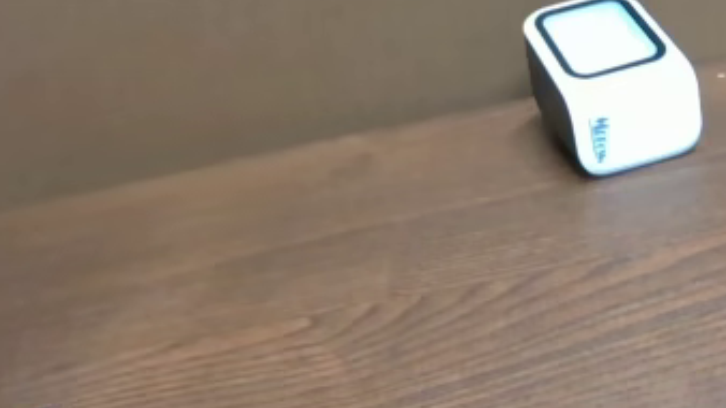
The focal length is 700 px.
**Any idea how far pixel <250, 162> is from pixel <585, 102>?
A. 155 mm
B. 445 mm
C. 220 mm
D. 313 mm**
D

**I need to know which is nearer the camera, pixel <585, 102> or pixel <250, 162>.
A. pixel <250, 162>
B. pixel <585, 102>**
B

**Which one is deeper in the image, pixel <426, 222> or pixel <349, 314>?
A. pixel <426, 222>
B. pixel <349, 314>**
A

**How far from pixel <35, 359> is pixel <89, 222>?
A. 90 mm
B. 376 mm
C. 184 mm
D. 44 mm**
C

